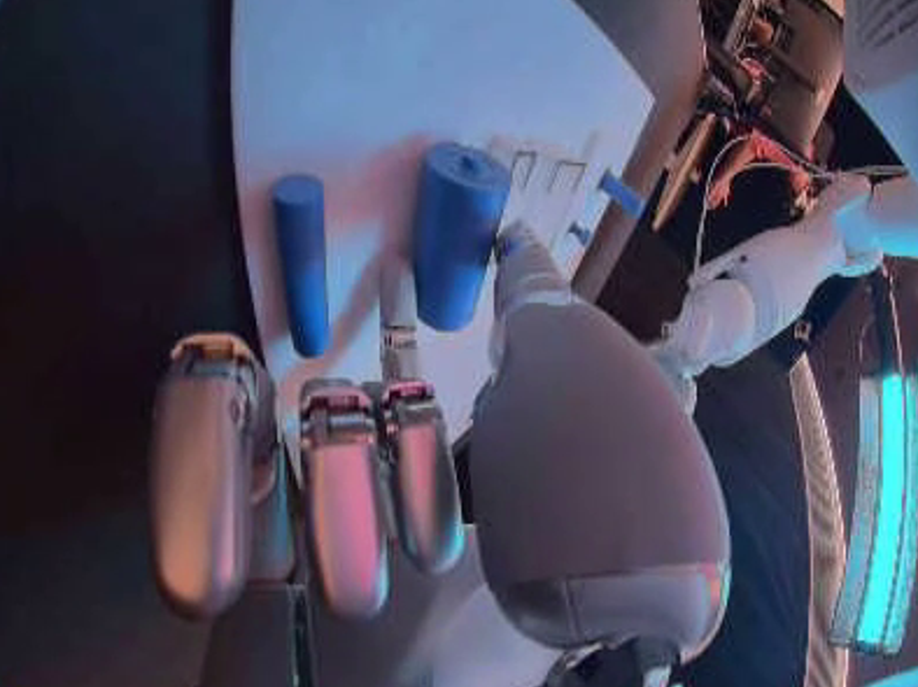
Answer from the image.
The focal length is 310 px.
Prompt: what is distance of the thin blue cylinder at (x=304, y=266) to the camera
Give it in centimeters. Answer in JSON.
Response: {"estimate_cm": 8.0}

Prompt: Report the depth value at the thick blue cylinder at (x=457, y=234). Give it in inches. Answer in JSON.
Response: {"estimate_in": 4.4}

